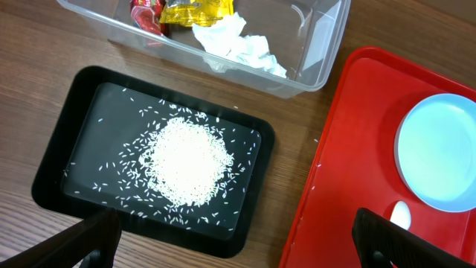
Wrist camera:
Input: Give the distance from the end effector fingertips to the light blue plate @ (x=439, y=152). Report lengths in centimetres. Round it. Return JSON.
Output: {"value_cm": 44}
Input: Based on the hand-eye camera, up or down to aim at the red wrapper? Return JSON.
Output: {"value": "up"}
Input: Robot, is the white spoon under 74cm from your finger tips? Return JSON.
Output: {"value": true}
Input: Is the black tray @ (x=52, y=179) inside 20cm of the manipulator's finger tips? Return JSON.
Output: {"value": false}
Input: tcp to the red wrapper along the approach axis, how far
Report lengths in centimetres. Round it. Return JSON.
Output: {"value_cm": 28}
